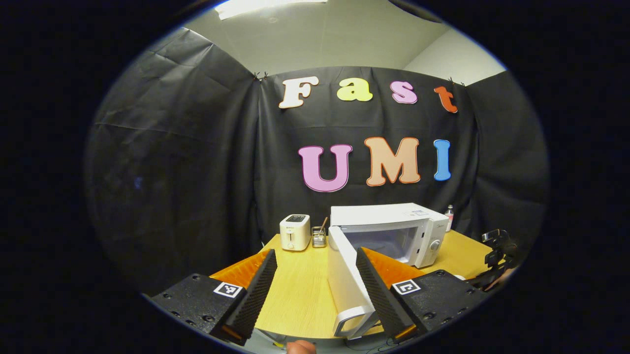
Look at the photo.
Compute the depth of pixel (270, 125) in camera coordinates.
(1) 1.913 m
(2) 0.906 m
2
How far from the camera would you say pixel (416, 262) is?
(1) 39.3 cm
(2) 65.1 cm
1
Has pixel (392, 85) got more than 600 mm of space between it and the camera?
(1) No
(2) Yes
2
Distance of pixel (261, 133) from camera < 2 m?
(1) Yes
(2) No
1
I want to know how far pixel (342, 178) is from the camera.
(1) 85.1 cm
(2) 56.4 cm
1
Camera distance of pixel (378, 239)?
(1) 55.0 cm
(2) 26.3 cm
1
